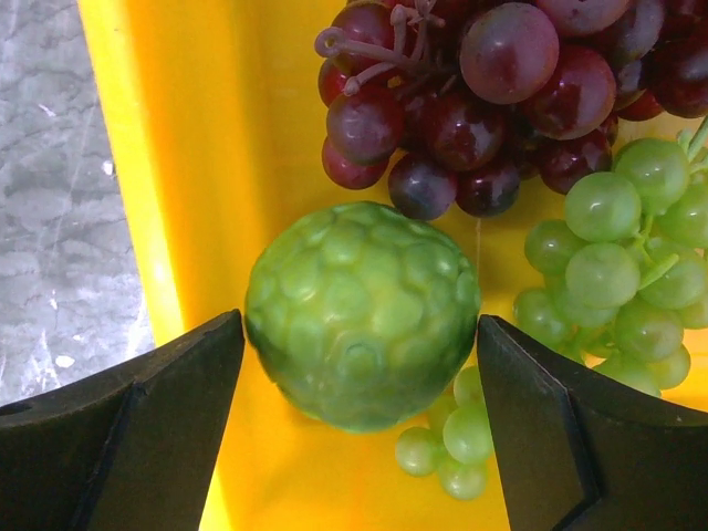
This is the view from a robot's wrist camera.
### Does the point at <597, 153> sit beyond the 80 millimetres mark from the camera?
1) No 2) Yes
2

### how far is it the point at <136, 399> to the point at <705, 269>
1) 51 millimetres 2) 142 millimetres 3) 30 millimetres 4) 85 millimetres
2

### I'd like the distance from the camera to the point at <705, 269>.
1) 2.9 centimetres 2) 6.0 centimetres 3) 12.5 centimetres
3

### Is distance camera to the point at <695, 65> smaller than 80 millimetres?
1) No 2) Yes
1

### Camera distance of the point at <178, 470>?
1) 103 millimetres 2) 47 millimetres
1

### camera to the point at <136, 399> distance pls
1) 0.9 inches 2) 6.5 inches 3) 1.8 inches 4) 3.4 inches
4

